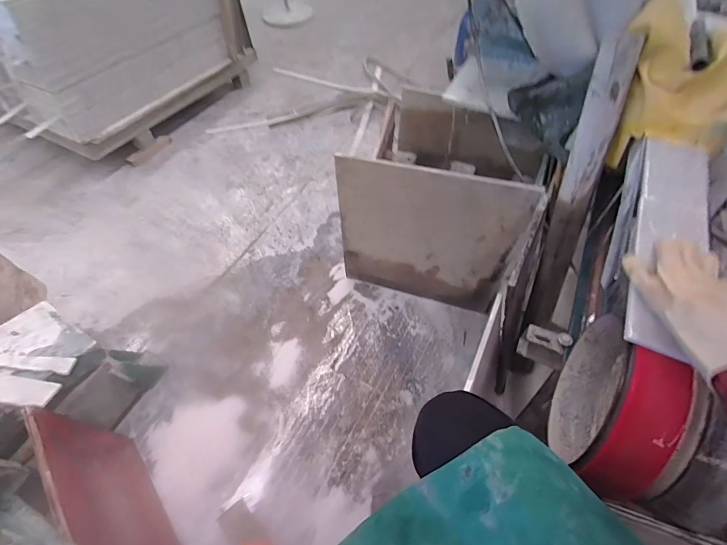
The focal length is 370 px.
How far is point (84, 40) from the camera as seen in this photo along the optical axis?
152.9cm

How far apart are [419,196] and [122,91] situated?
162.2 centimetres

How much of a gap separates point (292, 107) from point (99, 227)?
120.4cm

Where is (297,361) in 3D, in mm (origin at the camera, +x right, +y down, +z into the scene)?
(-233, 309, 1289)

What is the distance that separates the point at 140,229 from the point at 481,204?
1487 millimetres

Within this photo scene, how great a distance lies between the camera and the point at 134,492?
2.977ft

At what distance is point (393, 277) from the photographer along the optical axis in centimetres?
139.3

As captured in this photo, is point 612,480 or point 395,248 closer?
point 612,480

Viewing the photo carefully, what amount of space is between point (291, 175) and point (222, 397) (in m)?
1.11

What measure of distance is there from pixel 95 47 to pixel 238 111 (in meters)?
0.70

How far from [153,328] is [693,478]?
60.83 inches

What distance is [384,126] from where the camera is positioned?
4.835 feet

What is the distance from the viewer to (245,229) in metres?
1.63

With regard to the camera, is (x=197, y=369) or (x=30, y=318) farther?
(x=197, y=369)

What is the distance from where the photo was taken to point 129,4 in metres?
1.63

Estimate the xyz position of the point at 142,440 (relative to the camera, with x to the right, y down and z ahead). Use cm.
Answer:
(-67.8, 51.3, 112.7)

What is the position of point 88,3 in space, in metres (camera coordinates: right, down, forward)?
(-1.132, -1.109, 1.495)

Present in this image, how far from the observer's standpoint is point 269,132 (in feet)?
6.70

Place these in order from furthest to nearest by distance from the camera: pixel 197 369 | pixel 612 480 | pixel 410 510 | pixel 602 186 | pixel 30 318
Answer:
pixel 197 369, pixel 30 318, pixel 602 186, pixel 612 480, pixel 410 510

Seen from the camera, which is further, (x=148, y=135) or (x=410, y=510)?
(x=148, y=135)

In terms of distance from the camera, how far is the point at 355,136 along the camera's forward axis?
1999 millimetres

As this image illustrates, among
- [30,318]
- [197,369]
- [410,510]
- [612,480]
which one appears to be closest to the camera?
[410,510]

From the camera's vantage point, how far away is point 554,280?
41.93 inches
